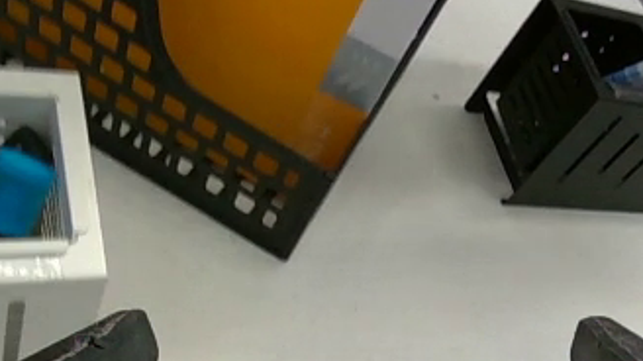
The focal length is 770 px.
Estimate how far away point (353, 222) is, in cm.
54.7
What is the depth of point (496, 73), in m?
0.644
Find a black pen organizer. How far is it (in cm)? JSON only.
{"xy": [583, 140], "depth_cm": 56.8}
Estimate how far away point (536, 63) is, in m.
0.599
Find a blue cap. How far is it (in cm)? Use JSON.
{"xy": [16, 183], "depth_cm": 32.3}
